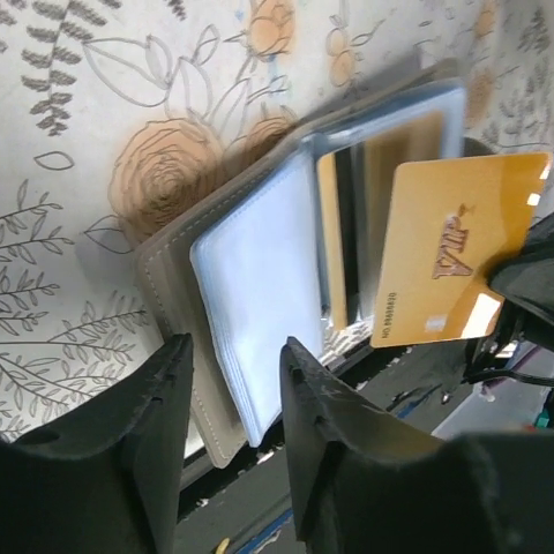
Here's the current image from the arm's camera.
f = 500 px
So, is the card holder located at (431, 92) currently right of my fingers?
yes

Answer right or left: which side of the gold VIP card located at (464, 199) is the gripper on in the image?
left

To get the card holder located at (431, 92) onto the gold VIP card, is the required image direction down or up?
down

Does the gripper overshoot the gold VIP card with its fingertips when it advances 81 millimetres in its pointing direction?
yes

